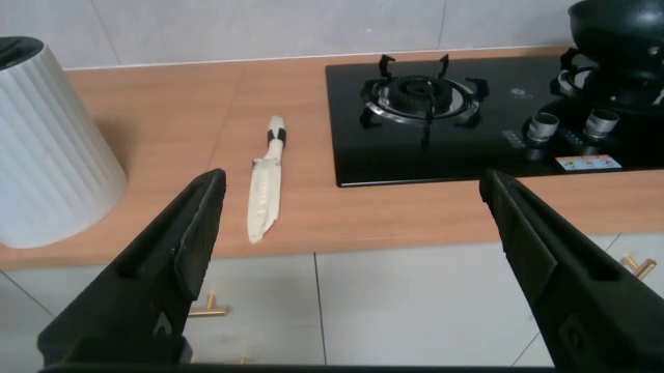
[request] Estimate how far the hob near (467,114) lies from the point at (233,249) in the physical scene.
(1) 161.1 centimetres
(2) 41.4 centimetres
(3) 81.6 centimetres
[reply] (2)
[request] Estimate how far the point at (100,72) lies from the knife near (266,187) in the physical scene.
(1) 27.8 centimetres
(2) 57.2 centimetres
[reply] (2)
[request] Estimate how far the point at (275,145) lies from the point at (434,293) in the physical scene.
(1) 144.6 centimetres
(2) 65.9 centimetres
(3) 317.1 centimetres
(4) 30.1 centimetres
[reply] (4)
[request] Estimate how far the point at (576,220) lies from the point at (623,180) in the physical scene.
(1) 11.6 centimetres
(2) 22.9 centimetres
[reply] (1)
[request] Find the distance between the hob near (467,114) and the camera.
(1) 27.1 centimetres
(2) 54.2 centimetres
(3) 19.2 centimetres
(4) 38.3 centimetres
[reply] (2)
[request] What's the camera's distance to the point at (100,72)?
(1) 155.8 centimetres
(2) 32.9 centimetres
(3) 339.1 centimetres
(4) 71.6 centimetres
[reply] (4)
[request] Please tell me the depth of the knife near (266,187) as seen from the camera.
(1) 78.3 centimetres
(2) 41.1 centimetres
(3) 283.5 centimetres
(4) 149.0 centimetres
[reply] (2)
